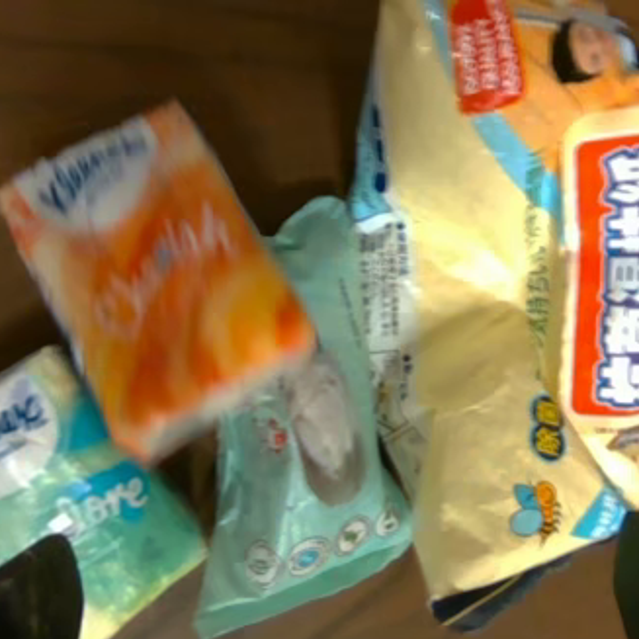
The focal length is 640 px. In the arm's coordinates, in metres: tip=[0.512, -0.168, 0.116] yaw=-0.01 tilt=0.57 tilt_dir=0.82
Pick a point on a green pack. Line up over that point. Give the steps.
Green pack: pixel (313, 524)
Spot straight below the gripper: (186, 447)
Error right in the picture ~ 0.028 m
Error up in the picture ~ -0.017 m
Picture right, in the arm's axes = (cos(yaw), sin(yaw)) = (cos(-0.01), sin(-0.01)) = (1.000, -0.010)
Picture up, in the arm's axes = (-sin(yaw), cos(yaw)) = (0.010, 1.000)
Move = error right * picture right + error up * picture up = 0.028 * (1.000, -0.010) + (-0.017) * (0.010, 1.000) = (0.028, -0.017) m
Goal = tip + move = (0.512, -0.168) + (0.028, -0.017) = (0.540, -0.185) m
Length of the move = sqrt(0.028**2 + (-0.017)**2) = 0.033 m
Lined up already (within 0.02 m)? 0.033 >= 0.02, so no
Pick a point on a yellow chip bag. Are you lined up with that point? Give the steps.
Yellow chip bag: pixel (509, 196)
Spot straight below the gripper: (186, 447)
Error right in the picture ~ 0.080 m
Error up in the picture ~ 0.078 m
Picture right, in the arm's axes = (cos(yaw), sin(yaw)) = (cos(-0.01), sin(-0.01)) = (1.000, -0.010)
Picture up, in the arm's axes = (-sin(yaw), cos(yaw)) = (0.010, 1.000)
Move = error right * picture right + error up * picture up = 0.080 * (1.000, -0.010) + 0.078 * (0.010, 1.000) = (0.081, 0.077) m
Goal = tip + move = (0.512, -0.168) + (0.081, 0.077) = (0.593, -0.091) m
Length of the move = sqrt(0.081**2 + 0.077**2) = 0.112 m
Lined up (within 0.02 m)? 0.112 >= 0.02, so no
